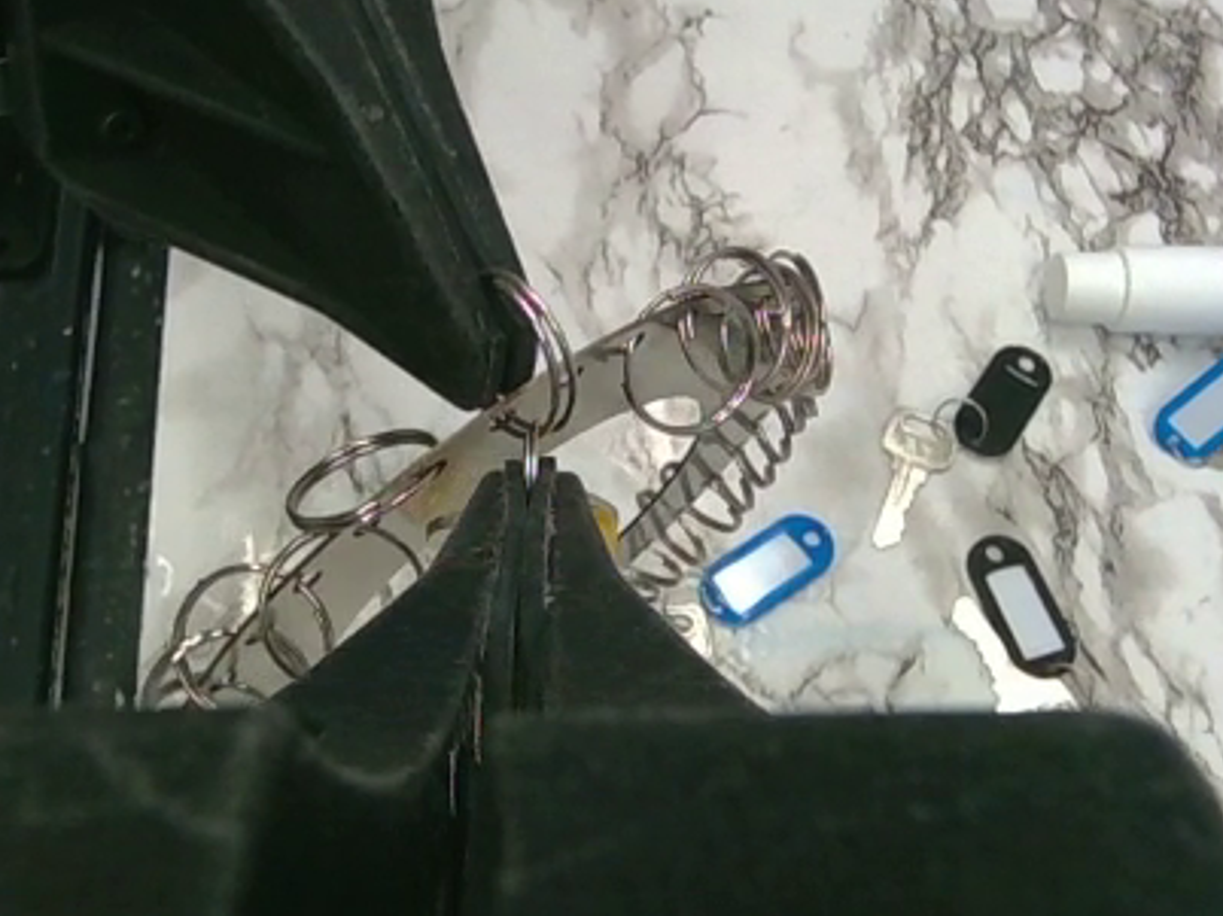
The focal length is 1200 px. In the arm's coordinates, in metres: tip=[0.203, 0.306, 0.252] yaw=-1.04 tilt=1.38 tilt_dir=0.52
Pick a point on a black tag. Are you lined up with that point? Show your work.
Black tag: pixel (1011, 388)
Where the gripper would land if lowered vertically: (545, 797)
Gap right in the picture ~ 0.164 m
Gap up in the picture ~ 0.132 m
Picture right, in the arm's axes = (cos(yaw), sin(yaw)) = (cos(-1.04), sin(-1.04)) = (0.506, -0.862)
Picture up, in the arm's axes = (-sin(yaw), cos(yaw)) = (0.862, 0.506)
Move = gap right * picture right + gap up * picture up = 0.164 * (0.506, -0.862) + 0.132 * (0.862, 0.506) = (0.197, -0.075) m
New position = tip + move = (0.203, 0.306) + (0.197, -0.075) = (0.400, 0.231) m
Distance to move = sqrt(0.197**2 + (-0.075)**2) = 0.211 m
Lined up (within 0.02 m)? 0.211 >= 0.02, so no
